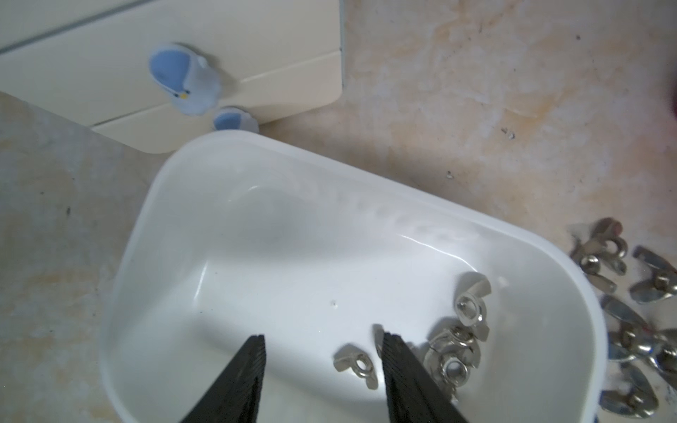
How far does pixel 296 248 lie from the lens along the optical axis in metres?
0.19

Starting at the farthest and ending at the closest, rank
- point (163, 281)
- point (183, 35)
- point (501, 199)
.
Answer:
point (501, 199), point (163, 281), point (183, 35)

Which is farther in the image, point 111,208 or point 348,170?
point 111,208

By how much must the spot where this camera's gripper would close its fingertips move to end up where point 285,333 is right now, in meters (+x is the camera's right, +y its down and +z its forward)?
(-0.034, 0.037, 0.087)

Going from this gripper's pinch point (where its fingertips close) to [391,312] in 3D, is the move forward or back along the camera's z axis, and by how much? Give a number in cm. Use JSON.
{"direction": "forward", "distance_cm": 8.3}

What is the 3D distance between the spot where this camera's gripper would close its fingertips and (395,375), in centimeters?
2.7

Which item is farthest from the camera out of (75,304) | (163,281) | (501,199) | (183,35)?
(75,304)

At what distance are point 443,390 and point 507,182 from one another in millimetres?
149

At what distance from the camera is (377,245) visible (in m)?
0.18

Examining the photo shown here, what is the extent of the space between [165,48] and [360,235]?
6.03 inches

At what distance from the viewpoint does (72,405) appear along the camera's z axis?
19.5 cm

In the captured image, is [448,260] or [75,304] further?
[75,304]

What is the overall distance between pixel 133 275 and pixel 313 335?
12.1 cm

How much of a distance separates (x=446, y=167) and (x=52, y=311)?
1.150 feet

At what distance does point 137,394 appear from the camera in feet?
0.52

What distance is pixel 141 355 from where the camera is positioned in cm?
15.8

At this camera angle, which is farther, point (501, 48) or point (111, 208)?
point (111, 208)

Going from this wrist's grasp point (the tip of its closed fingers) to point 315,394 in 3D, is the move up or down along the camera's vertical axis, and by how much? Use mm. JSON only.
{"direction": "down", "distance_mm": 77}

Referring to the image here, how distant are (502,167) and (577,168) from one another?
0.05m

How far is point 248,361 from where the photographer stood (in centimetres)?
7.7

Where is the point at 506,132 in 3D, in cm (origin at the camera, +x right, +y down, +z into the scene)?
(13.6, -5.8, 18.2)

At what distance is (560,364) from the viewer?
0.12 m

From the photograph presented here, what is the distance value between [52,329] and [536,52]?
0.45m

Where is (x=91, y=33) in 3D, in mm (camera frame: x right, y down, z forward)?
(-101, -71, 100)

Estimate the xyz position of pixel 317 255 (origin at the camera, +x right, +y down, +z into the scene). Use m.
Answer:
(-0.010, 0.032, 0.186)

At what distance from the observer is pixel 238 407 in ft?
0.22

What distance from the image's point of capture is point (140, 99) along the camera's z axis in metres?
0.14
